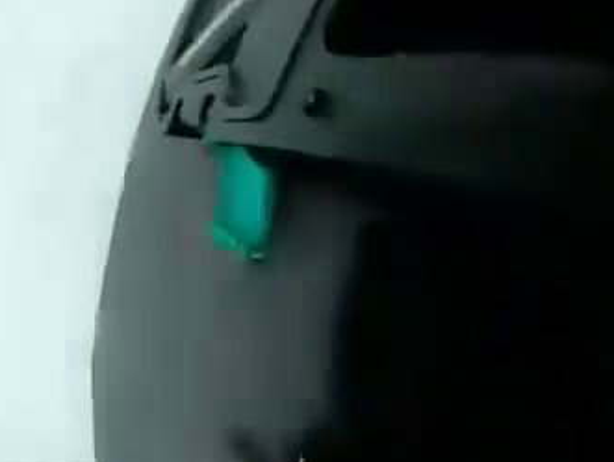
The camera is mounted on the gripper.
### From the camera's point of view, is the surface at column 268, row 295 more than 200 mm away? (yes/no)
No

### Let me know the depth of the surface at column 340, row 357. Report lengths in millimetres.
The camera is 103 mm from the surface at column 340, row 357.

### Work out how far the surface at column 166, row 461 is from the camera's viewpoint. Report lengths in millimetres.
The depth is 196 mm.

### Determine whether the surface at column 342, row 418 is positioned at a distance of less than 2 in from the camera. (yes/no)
No

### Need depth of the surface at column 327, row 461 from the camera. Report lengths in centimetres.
Around 9.9 cm.

